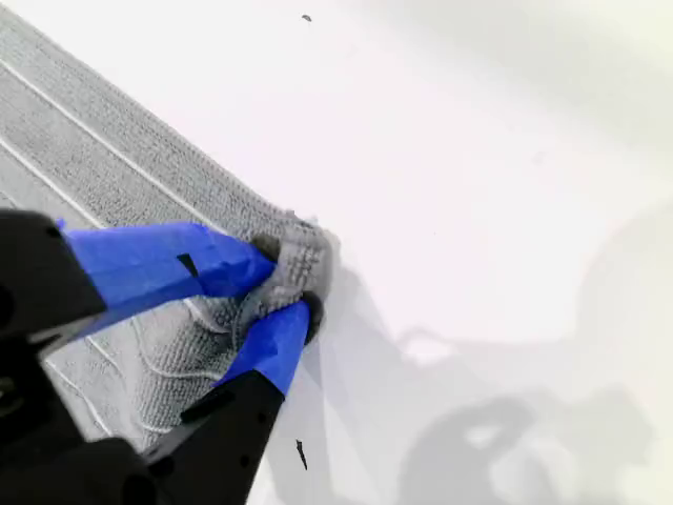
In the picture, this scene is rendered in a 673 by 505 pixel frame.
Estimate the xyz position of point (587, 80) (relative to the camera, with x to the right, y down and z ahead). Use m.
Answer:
(0.067, -0.047, 0.130)

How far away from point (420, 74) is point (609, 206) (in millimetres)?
66

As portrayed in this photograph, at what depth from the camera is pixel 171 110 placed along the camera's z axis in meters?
0.171

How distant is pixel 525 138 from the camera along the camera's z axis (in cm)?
13.6

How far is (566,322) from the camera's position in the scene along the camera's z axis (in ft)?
0.444

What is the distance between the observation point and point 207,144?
0.167m

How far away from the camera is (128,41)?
0.176 m

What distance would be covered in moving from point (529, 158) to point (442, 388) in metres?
0.073

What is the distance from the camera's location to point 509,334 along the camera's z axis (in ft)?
0.460

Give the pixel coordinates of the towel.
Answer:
(96, 158)

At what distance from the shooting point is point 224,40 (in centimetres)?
16.4

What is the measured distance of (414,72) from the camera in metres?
0.144

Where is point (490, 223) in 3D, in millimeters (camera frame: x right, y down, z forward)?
(44, -8, 140)

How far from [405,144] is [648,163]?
0.215 feet

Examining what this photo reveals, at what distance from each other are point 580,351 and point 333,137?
3.84 inches
